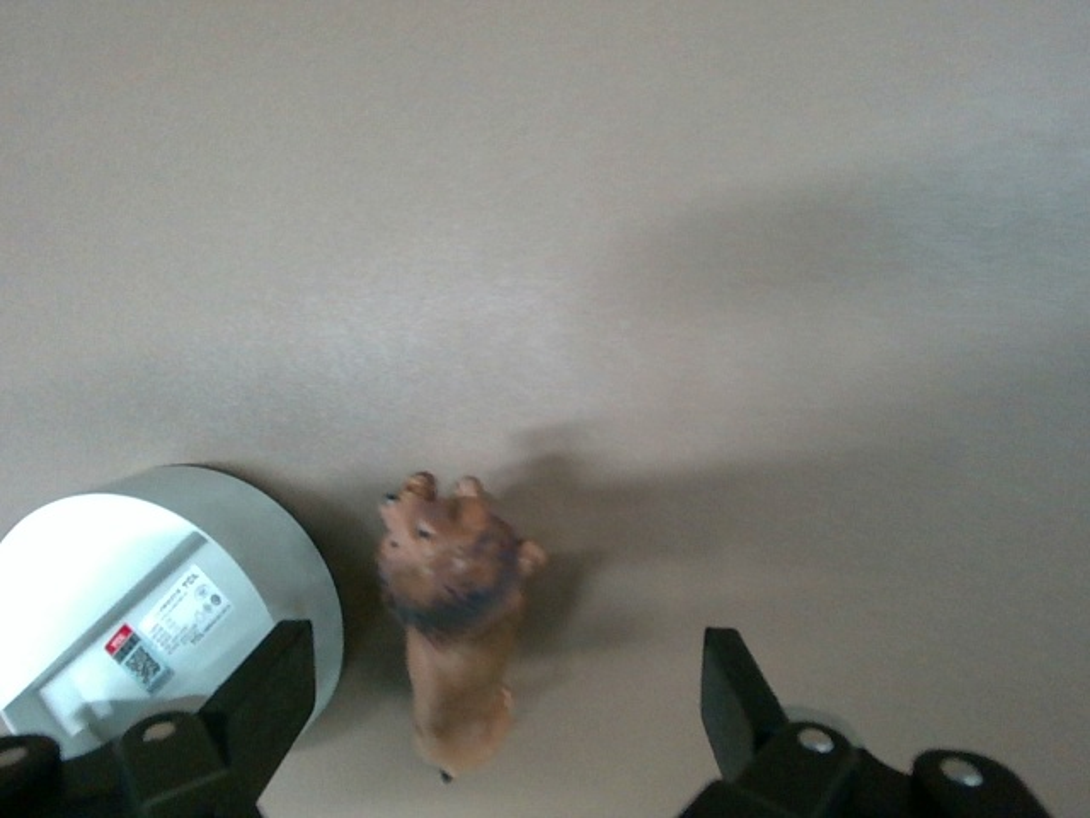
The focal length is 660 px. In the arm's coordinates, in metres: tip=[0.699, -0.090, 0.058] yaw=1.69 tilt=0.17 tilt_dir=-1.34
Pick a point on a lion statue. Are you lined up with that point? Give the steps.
Lion statue: pixel (453, 633)
Going straight down, the gripper lands at: (519, 643)
Error right in the picture ≈ -0.012 m
Error up in the picture ≈ 0.010 m
Picture right, in the arm's axes = (cos(yaw), sin(yaw)) = (cos(1.69), sin(1.69)) = (-0.119, 0.993)
Picture up, in the arm's axes = (-sin(yaw), cos(yaw)) = (-0.993, -0.119)
Move = error right * picture right + error up * picture up = -0.012 * (-0.119, 0.993) + 0.010 * (-0.993, -0.119) = (-0.009, -0.013) m
Goal = tip + move = (0.699, -0.090) + (-0.009, -0.013) = (0.690, -0.103) m
Length of the move = sqrt((-0.009)^2 + (-0.013)^2) = 0.016 m
Lined up (within 0.02 m)? 0.016 < 0.02, so yes
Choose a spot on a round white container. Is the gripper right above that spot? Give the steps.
Round white container: pixel (154, 597)
Going straight down, the gripper lands at: (519, 643)
Error right in the picture ≈ -0.130 m
Error up in the picture ≈ -0.003 m
Picture right, in the arm's axes = (cos(yaw), sin(yaw)) = (cos(1.69), sin(1.69)) = (-0.119, 0.993)
Picture up, in the arm's axes = (-sin(yaw), cos(yaw)) = (-0.993, -0.119)
Move = error right * picture right + error up * picture up = -0.130 * (-0.119, 0.993) + (-0.003) * (-0.993, -0.119) = (0.018, -0.129) m
Goal = tip + move = (0.699, -0.090) + (0.018, -0.129) = (0.717, -0.219) m
Length of the move = sqrt(0.018^2 + (-0.129)^2) = 0.130 m
Lined up (within 0.02 m)? 0.130 >= 0.02, so no
